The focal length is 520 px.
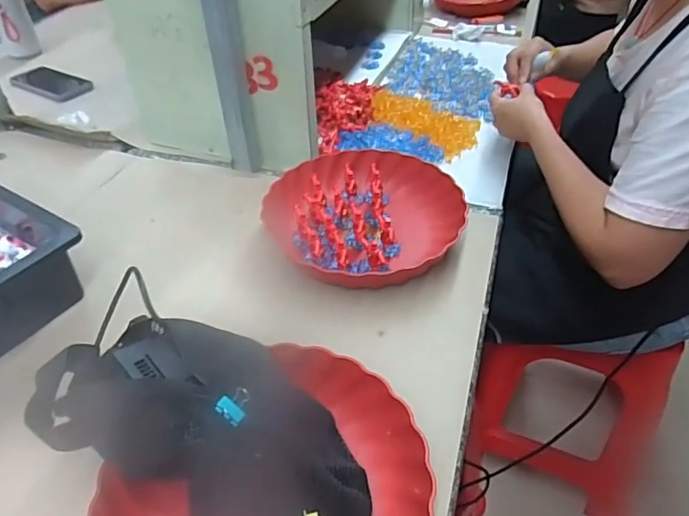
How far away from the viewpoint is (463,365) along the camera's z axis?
1.707 ft

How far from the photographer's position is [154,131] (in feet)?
2.76

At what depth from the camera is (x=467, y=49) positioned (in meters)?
1.09

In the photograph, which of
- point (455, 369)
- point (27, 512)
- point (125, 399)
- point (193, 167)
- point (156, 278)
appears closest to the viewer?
point (125, 399)

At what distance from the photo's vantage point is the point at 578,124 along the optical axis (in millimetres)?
726

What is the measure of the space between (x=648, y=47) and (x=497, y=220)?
0.27 metres

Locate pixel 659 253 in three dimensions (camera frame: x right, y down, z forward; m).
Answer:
(0.345, -0.005, 0.566)

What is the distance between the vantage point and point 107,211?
715 millimetres

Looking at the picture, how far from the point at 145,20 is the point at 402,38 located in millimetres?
582

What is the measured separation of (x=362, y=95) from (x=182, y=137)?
301 millimetres

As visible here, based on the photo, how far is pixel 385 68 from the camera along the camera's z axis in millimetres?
1010

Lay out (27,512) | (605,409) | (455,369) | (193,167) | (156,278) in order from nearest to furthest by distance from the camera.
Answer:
(27,512) → (455,369) → (156,278) → (193,167) → (605,409)

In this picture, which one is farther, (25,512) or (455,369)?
(455,369)

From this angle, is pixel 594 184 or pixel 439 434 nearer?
pixel 439 434

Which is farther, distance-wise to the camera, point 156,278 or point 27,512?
point 156,278

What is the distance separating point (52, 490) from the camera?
435 mm

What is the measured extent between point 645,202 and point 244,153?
1.655 feet

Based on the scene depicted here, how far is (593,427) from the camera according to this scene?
1.03 meters

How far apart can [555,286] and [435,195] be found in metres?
0.26

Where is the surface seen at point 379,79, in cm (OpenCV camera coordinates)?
(6.6, -33.9, 98.5)

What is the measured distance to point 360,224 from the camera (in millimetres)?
627

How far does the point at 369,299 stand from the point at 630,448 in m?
0.70

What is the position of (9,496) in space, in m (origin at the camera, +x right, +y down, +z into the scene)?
(-0.278, 0.198, 0.439)
